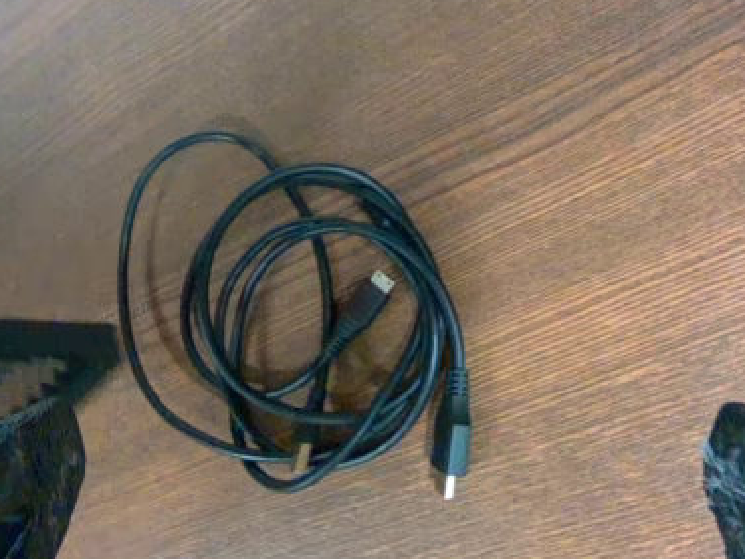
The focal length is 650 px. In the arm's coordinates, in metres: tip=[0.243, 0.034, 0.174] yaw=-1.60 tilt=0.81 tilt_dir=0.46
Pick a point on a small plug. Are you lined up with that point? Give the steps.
Small plug: pixel (452, 431)
Spot straight below the gripper: (603, 411)
Error right in the picture ≈ -0.059 m
Error up in the picture ≈ -0.009 m
Picture right, in the arm's axes = (cos(yaw), sin(yaw)) = (cos(-1.60), sin(-1.60)) = (-0.029, -1.000)
Picture up, in the arm's axes = (-sin(yaw), cos(yaw)) = (1.000, -0.029)
Move = error right × picture right + error up × picture up = -0.059 × (-0.029, -1.000) + (-0.009) × (1.000, -0.029) = (-0.007, 0.059) m
Target = tip + move = (0.243, 0.034) + (-0.007, 0.059) = (0.236, 0.093) m
Length of the move = √((-0.007)² + 0.059²) = 0.059 m
Lined up (within 0.02 m)? 0.059 ≥ 0.02, so no
